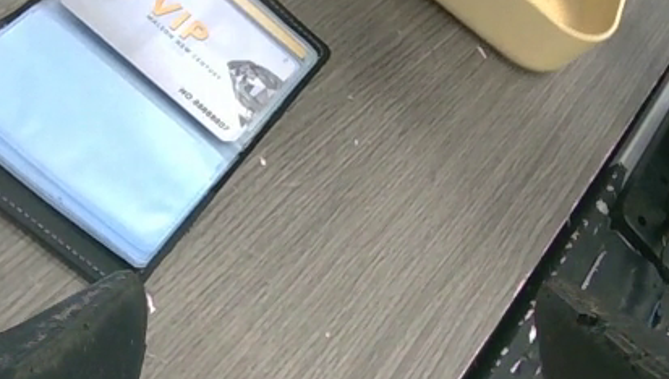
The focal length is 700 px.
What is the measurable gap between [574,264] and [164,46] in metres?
0.228

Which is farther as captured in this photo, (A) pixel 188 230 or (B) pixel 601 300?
(B) pixel 601 300

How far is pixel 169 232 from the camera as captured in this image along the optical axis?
25.9 cm

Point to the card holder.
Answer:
(88, 97)

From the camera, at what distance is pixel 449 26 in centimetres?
38.6

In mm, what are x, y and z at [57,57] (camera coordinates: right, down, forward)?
(-104, -49, 265)

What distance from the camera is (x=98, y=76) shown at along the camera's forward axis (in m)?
0.269

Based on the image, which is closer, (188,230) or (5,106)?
(5,106)

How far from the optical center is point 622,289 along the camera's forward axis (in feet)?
1.210

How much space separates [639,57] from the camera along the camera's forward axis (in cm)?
46.1

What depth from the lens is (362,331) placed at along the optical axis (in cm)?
29.0

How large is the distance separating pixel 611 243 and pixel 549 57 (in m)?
0.108

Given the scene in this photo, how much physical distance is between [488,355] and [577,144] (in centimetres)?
14.5

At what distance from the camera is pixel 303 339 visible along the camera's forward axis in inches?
10.89

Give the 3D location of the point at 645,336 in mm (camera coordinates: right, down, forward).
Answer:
(47, 22, 103)

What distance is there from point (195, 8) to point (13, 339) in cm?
21.7

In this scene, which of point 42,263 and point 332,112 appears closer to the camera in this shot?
point 42,263

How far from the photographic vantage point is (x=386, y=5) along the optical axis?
37.0cm
